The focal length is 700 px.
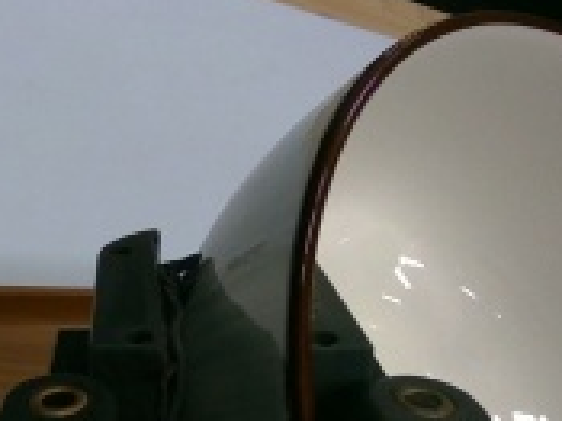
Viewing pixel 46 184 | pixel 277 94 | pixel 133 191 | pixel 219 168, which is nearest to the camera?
pixel 46 184

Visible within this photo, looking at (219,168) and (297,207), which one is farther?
(219,168)

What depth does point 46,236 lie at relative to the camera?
24.1cm

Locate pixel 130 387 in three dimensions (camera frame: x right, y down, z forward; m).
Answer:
(-0.017, 0.020, 0.078)

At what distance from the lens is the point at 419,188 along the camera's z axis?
0.577 ft

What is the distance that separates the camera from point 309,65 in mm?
435

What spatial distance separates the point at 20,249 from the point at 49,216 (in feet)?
0.067

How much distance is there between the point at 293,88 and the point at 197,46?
62mm

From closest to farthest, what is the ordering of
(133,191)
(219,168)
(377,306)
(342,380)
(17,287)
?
(342,380) < (377,306) < (17,287) < (133,191) < (219,168)

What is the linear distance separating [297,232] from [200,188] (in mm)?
226

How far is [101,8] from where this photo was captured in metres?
0.347

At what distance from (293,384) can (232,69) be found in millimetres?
322

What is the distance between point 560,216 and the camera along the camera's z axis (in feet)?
0.608

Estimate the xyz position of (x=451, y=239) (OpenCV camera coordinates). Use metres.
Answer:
(0.041, 0.008, 0.184)

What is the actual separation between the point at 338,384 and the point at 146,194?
0.705ft

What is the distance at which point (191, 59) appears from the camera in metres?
0.366

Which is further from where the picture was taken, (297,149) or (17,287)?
(17,287)

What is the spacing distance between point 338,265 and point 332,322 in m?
0.082

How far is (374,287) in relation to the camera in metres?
0.177

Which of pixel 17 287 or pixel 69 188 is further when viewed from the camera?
pixel 69 188

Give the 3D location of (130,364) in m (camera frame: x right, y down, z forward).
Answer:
(-0.017, 0.018, 0.079)

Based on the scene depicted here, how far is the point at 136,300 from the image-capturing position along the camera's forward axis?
0.090 meters

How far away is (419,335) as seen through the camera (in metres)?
0.181
